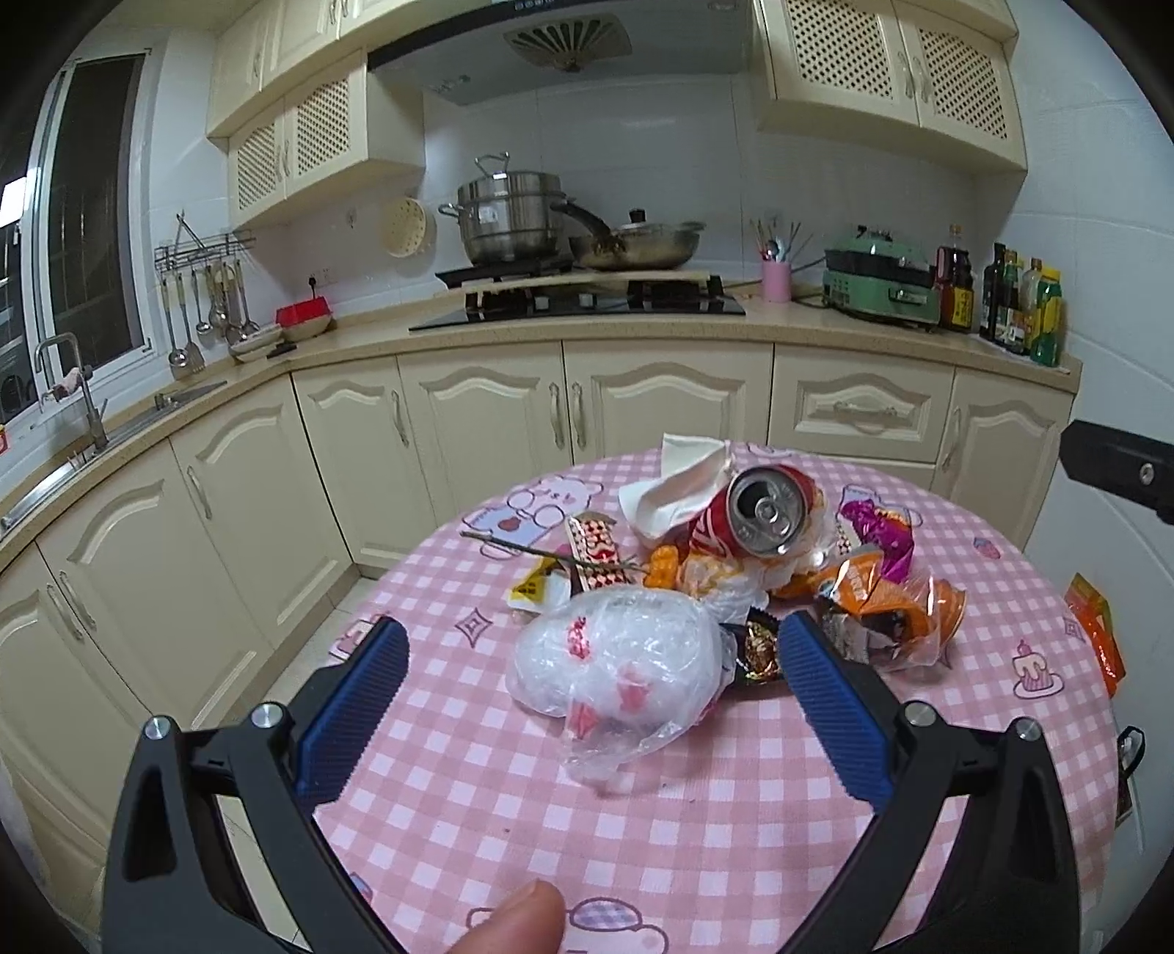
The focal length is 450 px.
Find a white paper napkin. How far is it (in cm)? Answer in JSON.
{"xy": [676, 478], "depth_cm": 30.4}
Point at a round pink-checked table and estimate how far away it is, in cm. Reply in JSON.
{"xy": [734, 845], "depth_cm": 14.4}
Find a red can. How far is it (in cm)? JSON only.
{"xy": [756, 514], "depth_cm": 24.7}
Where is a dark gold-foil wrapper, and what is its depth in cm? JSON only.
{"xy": [760, 650], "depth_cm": 22.5}
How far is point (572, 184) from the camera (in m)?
1.138
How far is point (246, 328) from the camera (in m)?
1.281
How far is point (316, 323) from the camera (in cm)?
141.8
